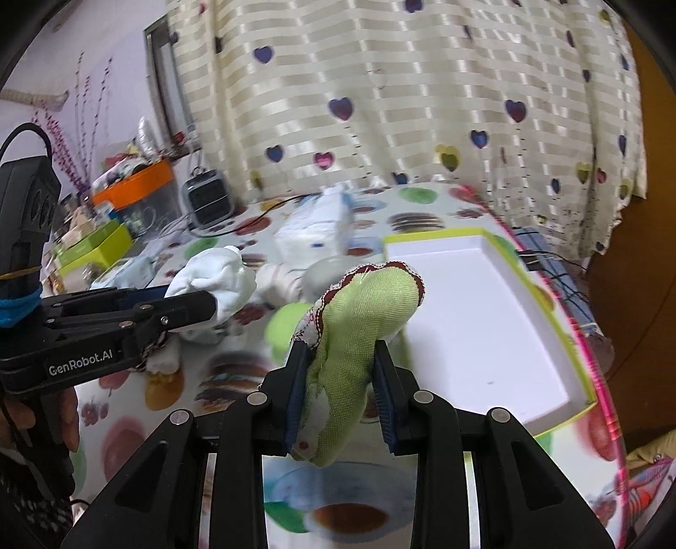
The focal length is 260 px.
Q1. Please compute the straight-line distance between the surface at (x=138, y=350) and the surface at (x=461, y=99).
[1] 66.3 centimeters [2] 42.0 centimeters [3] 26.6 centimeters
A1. 1

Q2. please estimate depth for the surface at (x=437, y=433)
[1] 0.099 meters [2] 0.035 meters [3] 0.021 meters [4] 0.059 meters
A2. 4

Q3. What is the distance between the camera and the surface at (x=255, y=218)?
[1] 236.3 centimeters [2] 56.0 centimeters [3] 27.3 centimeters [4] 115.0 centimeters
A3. 2

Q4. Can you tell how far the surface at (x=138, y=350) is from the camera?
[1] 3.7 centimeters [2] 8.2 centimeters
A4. 2

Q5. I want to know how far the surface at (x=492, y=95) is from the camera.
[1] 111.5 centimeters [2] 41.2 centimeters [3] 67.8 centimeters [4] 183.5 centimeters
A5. 2

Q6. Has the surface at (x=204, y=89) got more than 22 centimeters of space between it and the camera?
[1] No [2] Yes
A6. 2

